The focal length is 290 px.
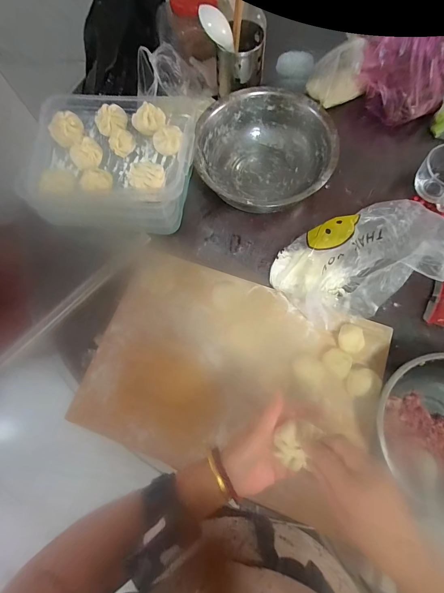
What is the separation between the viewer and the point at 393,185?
25.76 inches

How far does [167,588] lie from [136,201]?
0.544 m

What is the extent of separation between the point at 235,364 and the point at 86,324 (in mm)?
298

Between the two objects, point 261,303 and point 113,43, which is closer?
point 261,303

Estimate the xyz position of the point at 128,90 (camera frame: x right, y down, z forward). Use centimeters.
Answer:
(-22.6, -49.7, 71.1)

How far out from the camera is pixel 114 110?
0.560 metres

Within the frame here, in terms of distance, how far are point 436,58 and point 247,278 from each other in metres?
0.622

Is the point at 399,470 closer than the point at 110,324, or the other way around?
the point at 399,470

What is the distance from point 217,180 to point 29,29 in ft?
4.580

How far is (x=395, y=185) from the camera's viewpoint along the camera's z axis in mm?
652

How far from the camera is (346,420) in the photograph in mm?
488

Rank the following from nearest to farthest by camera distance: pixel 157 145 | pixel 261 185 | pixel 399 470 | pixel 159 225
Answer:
pixel 399 470, pixel 157 145, pixel 159 225, pixel 261 185

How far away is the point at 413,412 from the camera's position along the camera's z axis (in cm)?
49.2

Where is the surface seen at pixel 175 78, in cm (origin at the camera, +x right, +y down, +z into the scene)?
(-9.2, -43.2, 58.3)

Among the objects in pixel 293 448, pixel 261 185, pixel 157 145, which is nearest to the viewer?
pixel 293 448

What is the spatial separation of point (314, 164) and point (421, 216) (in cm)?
25.2

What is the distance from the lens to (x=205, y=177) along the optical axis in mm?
568

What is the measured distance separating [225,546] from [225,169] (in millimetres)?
669

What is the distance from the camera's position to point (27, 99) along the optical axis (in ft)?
4.813

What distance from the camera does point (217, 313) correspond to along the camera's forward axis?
556 millimetres

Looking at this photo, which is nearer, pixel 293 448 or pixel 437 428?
pixel 293 448

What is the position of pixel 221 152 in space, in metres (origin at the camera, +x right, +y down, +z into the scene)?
(-0.001, -0.332, 0.677)

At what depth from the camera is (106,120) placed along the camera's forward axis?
0.558 meters
